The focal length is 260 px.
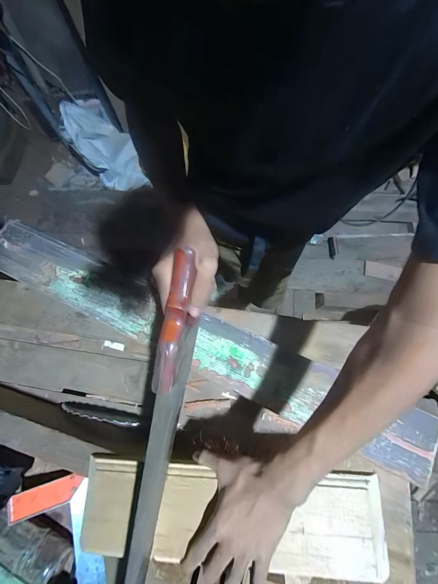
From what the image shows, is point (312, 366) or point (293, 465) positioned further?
point (312, 366)

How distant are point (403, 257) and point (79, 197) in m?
1.967

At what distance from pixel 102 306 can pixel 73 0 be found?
1306mm

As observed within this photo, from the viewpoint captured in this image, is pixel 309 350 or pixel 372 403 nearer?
pixel 372 403

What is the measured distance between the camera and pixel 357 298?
4.466 feet

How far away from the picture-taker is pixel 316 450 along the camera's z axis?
269 mm

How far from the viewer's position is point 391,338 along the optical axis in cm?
24.6

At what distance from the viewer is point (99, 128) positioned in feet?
4.346

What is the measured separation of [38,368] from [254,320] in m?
0.464

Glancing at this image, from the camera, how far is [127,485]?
1.119 ft

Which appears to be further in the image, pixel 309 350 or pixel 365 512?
pixel 309 350

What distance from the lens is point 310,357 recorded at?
496mm

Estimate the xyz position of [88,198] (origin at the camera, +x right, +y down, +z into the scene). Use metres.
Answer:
(-0.828, -0.595, 1.630)

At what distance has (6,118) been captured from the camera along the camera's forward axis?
1602mm

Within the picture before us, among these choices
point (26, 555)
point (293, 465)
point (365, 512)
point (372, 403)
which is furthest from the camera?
point (26, 555)

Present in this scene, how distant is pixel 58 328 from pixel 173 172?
421mm

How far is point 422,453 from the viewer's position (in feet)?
1.295

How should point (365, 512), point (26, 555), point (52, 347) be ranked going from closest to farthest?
point (365, 512)
point (26, 555)
point (52, 347)

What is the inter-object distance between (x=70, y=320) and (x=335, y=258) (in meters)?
1.328

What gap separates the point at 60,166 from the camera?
1695 mm

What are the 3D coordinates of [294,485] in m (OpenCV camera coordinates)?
(0.083, 0.212, 0.281)

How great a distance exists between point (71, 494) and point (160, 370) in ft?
1.243

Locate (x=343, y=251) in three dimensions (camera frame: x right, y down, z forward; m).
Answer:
(0.696, -0.228, 1.430)
